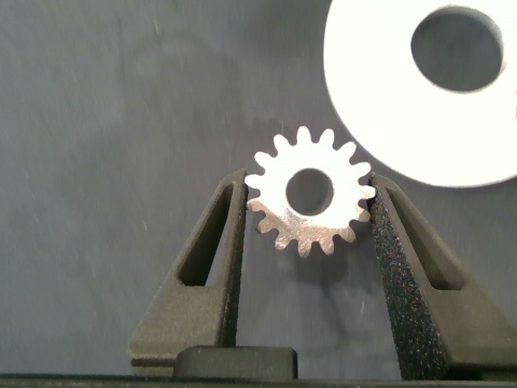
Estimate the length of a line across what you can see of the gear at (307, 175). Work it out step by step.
True size ≈ 3.6 cm
Edges: (302, 126), (316, 242)
Size in pixels = √((316 - 302)² + (242 - 126)²) = 117 px
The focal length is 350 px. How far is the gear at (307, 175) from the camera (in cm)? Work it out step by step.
Distance from the camera = focal length · true size / size in pixels = 350 · 3.6 / 117 = 10.8 cm
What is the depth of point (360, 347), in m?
0.185
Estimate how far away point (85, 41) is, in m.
0.193
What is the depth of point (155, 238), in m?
0.189
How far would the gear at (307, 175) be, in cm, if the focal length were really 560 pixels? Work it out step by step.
Distance from the camera = focal length · true size / size in pixels = 560 · 3.6 / 117 = 17.2 cm
